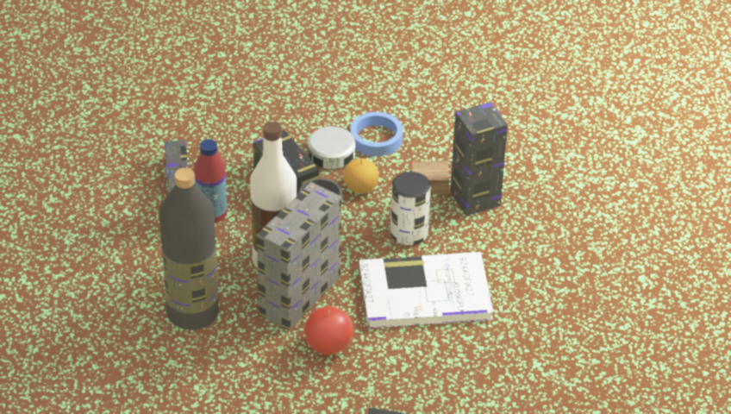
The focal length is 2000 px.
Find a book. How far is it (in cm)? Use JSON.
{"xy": [425, 290], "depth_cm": 338.1}
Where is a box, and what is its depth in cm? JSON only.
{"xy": [299, 255], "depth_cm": 324.9}
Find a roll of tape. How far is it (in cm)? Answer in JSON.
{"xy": [380, 122], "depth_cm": 370.6}
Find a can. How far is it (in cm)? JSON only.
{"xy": [409, 208], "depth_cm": 341.8}
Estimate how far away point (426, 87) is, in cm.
379.5
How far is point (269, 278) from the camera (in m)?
3.28
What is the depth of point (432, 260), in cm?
343.2
